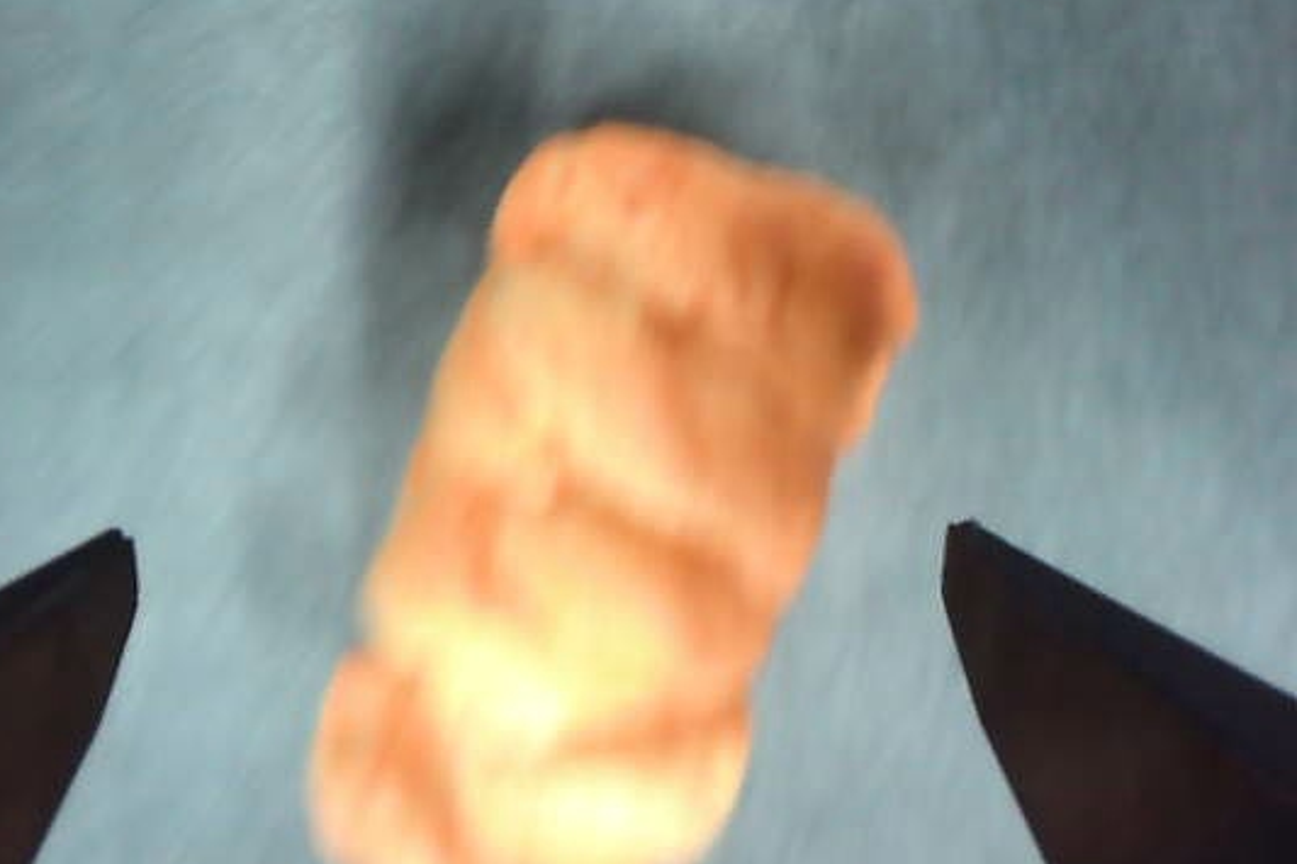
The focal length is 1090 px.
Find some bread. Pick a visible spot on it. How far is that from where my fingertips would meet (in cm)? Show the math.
Where the fingertips would meet: pixel (546, 561), depth: about 12.3 cm
Bread: pixel (682, 327), depth: about 12.5 cm
Ahead = object depth - fingertip depth = 12.5 - 12.3 = 0.2 cm
Right of the fingertips: about 1.5 cm
Down from the fingertips: about -2.6 cm
Distance = sqrt(ahead^2 + right^2 + down^2) = sqrt(0.2^2 + 1.5^2 + (-2.6)^2) = 3.0 cm
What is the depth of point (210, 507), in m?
0.18
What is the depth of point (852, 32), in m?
0.17
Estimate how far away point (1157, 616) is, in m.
0.17
